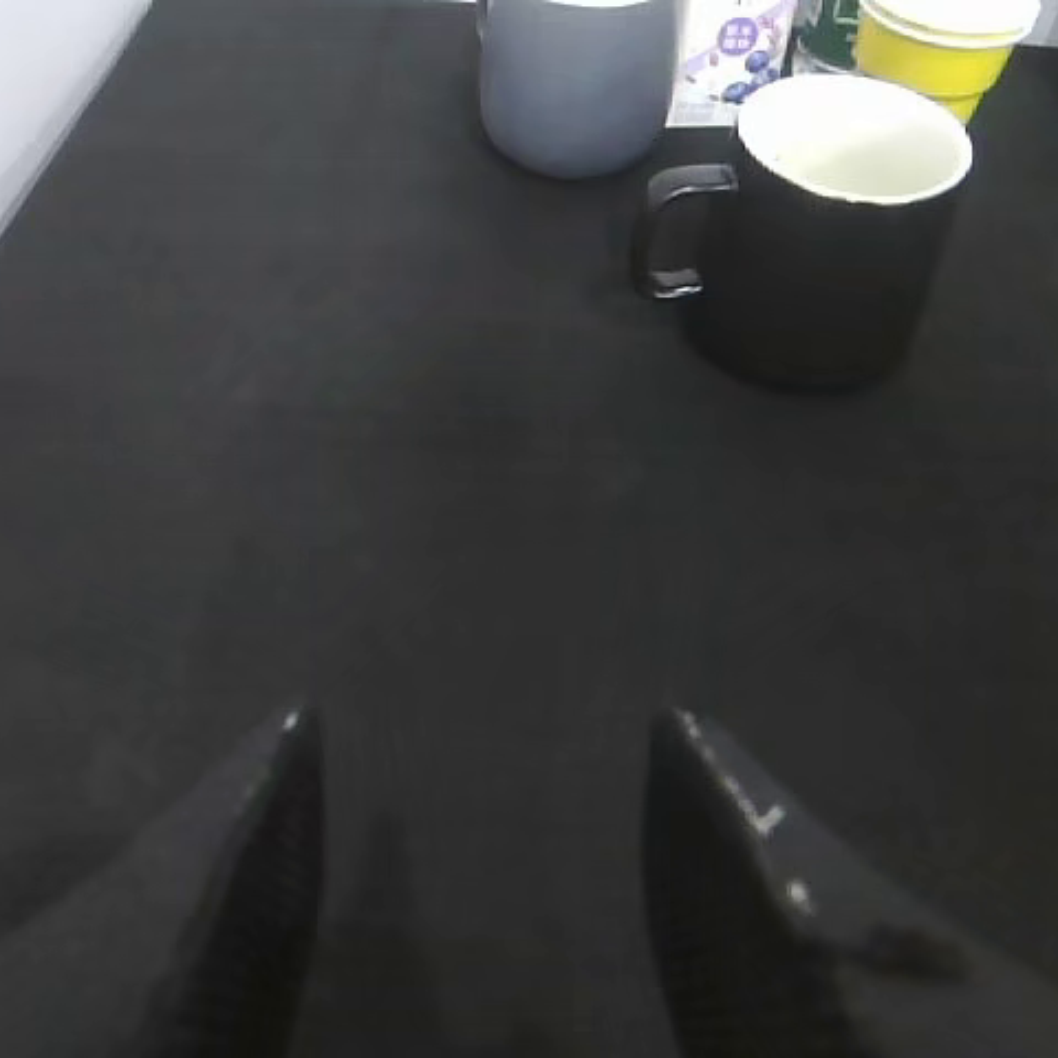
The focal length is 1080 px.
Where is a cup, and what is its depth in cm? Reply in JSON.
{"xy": [814, 252], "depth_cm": 37.8}
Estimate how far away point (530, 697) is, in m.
0.326
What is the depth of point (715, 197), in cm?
40.0
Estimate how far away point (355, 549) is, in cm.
36.1
